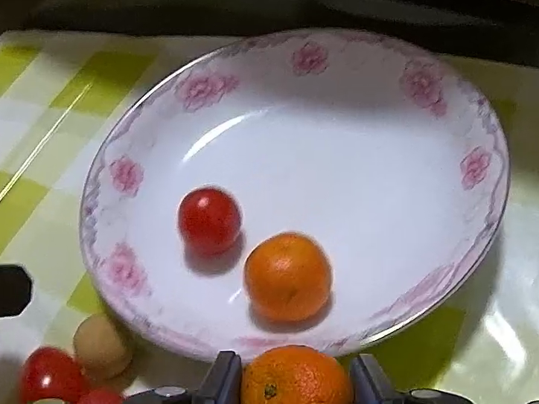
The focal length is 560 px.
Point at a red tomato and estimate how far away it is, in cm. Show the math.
Pixel: (208, 213)
Edge pixels: (209, 187), (209, 256)
Span in pixels = 256 - 187 = 69 px
Actual span ≈ 2.8 cm
Depth = focal length · actual span / span in pixels = 560 · 2.8 / 69 = 22.7 cm
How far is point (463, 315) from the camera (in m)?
0.21
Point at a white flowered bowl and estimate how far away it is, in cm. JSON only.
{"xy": [348, 139], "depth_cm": 26.2}
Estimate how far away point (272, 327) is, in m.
0.21
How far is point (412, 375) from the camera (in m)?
0.20
